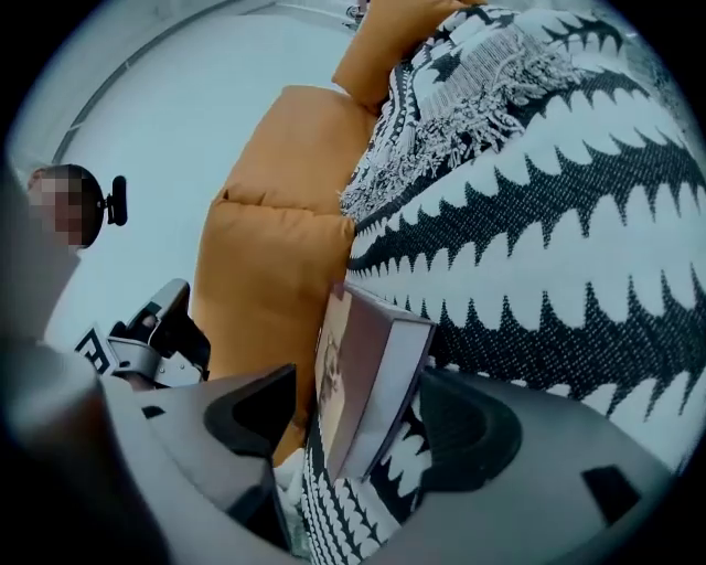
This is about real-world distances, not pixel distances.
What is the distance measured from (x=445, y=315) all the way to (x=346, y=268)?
0.834 ft

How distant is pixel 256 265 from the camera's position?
31.1cm

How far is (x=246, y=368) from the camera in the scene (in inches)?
13.05

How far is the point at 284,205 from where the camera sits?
340mm

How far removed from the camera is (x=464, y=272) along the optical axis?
85mm

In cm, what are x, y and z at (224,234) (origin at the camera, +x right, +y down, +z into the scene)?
(-29.0, -10.7, 31.0)

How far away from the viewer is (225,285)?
30.9cm

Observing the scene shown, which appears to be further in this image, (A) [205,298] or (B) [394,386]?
(A) [205,298]

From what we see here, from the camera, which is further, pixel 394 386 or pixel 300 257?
pixel 300 257

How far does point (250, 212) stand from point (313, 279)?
0.21 metres

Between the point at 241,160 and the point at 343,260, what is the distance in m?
0.40

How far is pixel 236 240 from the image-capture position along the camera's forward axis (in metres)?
0.31

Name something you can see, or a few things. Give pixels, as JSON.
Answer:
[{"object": "zigzag throw", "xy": [552, 221]}, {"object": "book", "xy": [380, 358]}]

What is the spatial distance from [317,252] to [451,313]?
27.5cm

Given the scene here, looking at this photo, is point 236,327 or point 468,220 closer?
point 468,220

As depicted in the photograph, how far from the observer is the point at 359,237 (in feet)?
0.96

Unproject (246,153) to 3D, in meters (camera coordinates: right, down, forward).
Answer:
(-0.291, -0.345, 0.336)

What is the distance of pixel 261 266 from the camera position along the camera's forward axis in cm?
31.2
